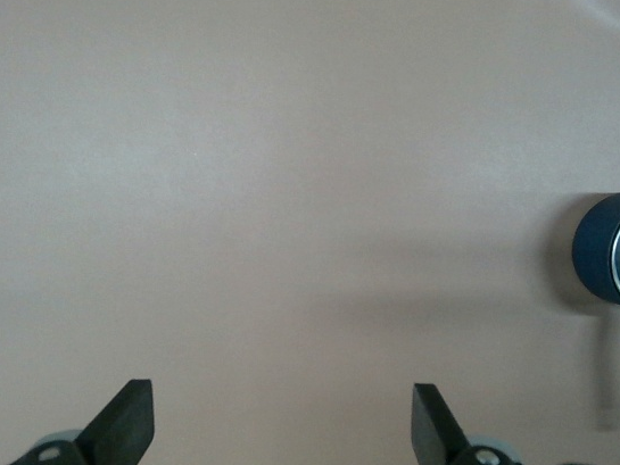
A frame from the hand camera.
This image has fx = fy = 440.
Q1. Judging from the image, how far is the point at x=274, y=413 from the point at x=279, y=59? Report lengths in metres.
A1. Roughly 0.493 m.

Q2. Tell me the distance between the camera and the point at x=274, y=413. Report lengths in metres.
A2. Roughly 0.625 m.

Q3. Report the depth value at the point at x=65, y=214. Report lengths in metres.
A3. Roughly 0.600 m.

Q4. i need the depth for the point at x=481, y=116
Report lengths in metres.
A4. Roughly 0.611 m.

Q5. Estimate, in the real 3D scene, the distance from the point at x=145, y=124 to the point at x=388, y=283. Report lengths in metres.
A5. Roughly 0.398 m.

Q6. In this photo, does the point at x=388, y=283 lie less than 0.3 m from the point the shot was taken from? Answer yes or no.
A6. No.

Q7. how far away is the point at x=145, y=124 from the camera in this shot
Report lengths in metres.
A7. Roughly 0.596 m.

